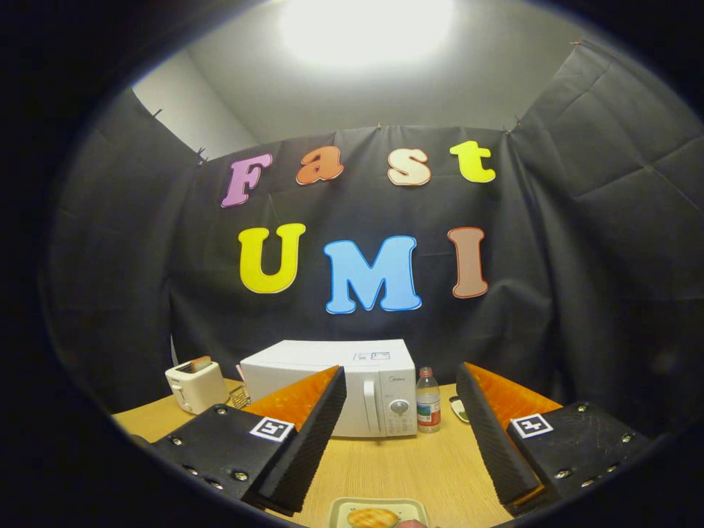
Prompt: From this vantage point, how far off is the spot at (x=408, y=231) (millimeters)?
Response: 866 mm

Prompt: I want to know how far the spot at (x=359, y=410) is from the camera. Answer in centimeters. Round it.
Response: 42 cm

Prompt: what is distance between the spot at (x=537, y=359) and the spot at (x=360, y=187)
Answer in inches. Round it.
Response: 41 in

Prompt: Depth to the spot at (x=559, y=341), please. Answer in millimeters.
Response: 531 mm

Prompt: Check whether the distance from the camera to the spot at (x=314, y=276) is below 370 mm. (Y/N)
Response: N

